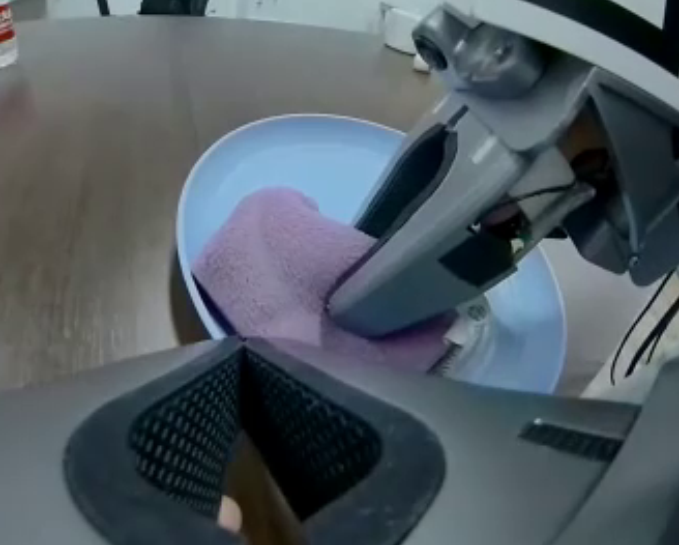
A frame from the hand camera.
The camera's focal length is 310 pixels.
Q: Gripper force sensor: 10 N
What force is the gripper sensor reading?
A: 10 N
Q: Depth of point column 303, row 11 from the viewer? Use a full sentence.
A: Point column 303, row 11 sits 2033 mm from the camera.
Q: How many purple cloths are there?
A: One
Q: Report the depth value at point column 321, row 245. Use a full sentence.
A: The camera is separated from point column 321, row 245 by 140 mm.
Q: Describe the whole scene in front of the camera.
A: A light blue round dish sits on a brown table with a soft purple cloth in it. A grey robotic arm or gripper reaches in from the right and touches the cloth, and another dark grey gripper part fills the bottom of the view. Part of a bottle with a red and white label shows at the top left edge.
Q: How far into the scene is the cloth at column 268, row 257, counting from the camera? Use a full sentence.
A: In this image, the depth of the cloth at column 268, row 257 is roughly 134 mm.
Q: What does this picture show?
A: It shows a grey robotic gripper touching a purple cloth in a light blue dish on a table.
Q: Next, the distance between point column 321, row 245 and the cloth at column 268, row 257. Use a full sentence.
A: Measured point to point, point column 321, row 245 and the cloth at column 268, row 257 are 24 mm apart.
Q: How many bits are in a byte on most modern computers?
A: Eight bits
